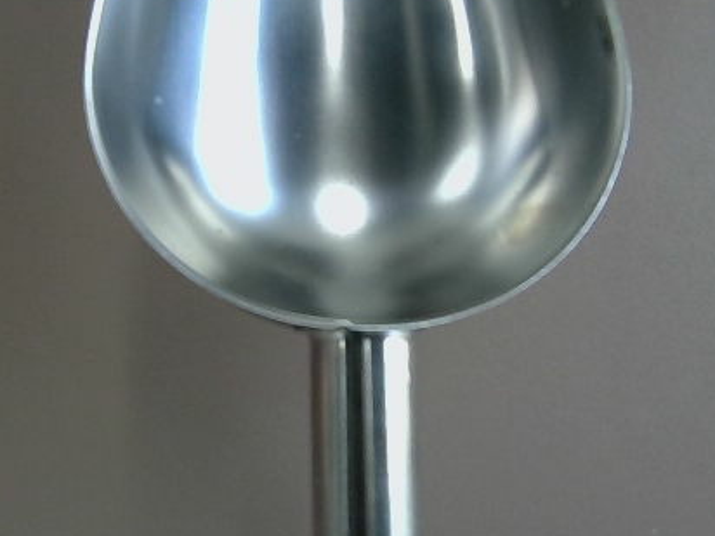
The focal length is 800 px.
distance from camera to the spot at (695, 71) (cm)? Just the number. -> 29
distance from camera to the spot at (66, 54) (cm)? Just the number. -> 26
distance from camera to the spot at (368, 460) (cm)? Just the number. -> 11
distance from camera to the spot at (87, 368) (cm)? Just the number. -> 27
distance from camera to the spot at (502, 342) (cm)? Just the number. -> 29
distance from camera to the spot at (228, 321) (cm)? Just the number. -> 28
